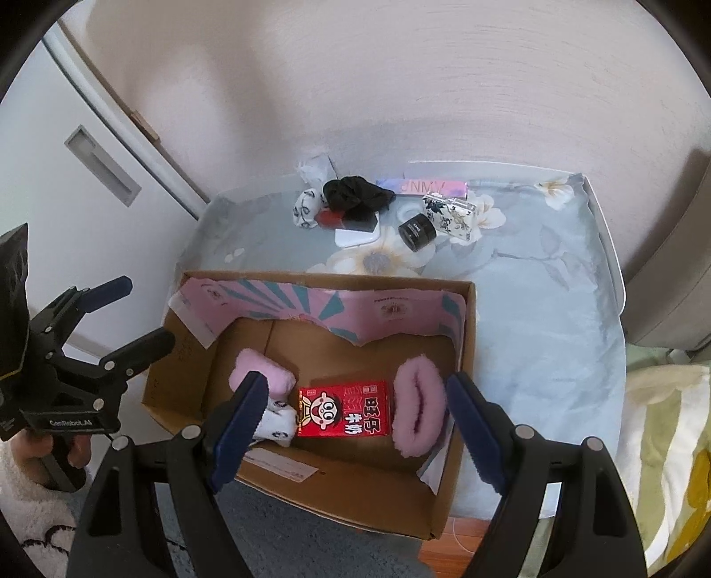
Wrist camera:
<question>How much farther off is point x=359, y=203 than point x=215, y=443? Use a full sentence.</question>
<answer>In this image, point x=359, y=203 is behind point x=215, y=443 by roughly 0.252 meters.</answer>
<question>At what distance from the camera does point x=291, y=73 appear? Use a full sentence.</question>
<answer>From the lens, point x=291, y=73 is about 0.206 meters away.</answer>
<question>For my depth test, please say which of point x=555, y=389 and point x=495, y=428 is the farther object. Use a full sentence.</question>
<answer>Depth comparison of point x=555, y=389 and point x=495, y=428: the farther is point x=555, y=389.</answer>
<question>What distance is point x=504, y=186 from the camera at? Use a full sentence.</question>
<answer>The image puts point x=504, y=186 at a depth of 0.319 meters.</answer>
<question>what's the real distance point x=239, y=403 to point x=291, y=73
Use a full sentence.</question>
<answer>Point x=239, y=403 and point x=291, y=73 sit about 0.297 meters from each other.</answer>
